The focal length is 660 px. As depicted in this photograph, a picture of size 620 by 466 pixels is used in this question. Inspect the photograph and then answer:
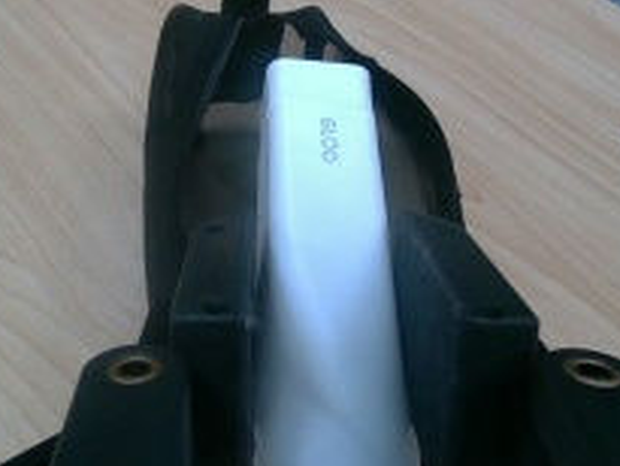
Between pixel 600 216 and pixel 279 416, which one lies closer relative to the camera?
pixel 279 416

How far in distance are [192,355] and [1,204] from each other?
0.191m

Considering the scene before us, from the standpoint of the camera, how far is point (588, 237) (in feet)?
0.888

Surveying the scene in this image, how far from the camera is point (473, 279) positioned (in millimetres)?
84

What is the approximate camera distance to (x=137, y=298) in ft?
0.724

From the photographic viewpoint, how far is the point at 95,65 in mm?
289

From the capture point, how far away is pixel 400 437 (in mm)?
89

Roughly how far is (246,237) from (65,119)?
199 mm

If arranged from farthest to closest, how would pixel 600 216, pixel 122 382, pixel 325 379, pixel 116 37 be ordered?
1. pixel 116 37
2. pixel 600 216
3. pixel 325 379
4. pixel 122 382

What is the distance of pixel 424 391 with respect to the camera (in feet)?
0.282

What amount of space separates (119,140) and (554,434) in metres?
0.229

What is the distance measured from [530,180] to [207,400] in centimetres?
23.8

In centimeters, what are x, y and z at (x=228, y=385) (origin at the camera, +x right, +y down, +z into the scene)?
(-1.0, 1.8, 7.6)

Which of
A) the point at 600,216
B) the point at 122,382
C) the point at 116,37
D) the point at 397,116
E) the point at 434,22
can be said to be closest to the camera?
the point at 122,382

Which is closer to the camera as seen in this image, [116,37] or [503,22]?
[116,37]

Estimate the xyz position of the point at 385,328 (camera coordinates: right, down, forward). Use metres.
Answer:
(0.011, 0.014, 0.097)

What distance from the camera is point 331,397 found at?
0.293 feet

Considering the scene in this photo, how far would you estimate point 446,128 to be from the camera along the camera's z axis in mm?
297

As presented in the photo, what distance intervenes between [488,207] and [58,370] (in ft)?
0.574

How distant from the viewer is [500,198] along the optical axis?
277 millimetres

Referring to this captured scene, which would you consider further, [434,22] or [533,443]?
[434,22]

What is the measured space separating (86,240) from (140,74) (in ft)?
0.309

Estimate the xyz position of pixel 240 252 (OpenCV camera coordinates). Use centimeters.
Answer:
(-1.0, 0.3, 9.0)
